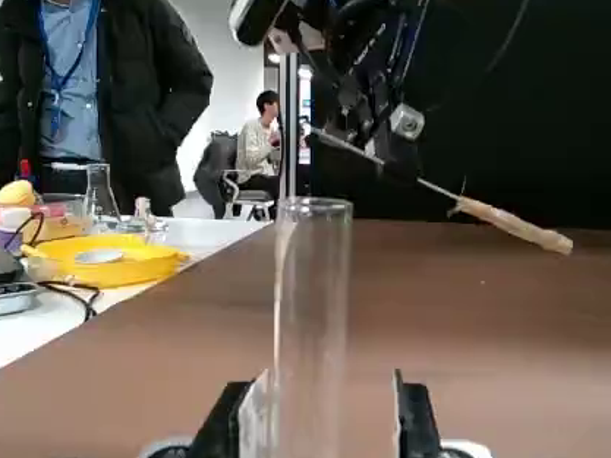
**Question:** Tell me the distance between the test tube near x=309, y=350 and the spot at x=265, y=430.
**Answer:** Roughly 2.6 cm.

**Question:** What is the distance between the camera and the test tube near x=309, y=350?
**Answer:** Roughly 15.2 cm.

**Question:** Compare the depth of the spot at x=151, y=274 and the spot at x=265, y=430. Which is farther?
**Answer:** The spot at x=151, y=274.

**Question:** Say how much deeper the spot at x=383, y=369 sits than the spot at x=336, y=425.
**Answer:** Roughly 31.8 cm.

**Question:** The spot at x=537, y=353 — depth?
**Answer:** Roughly 50.5 cm.

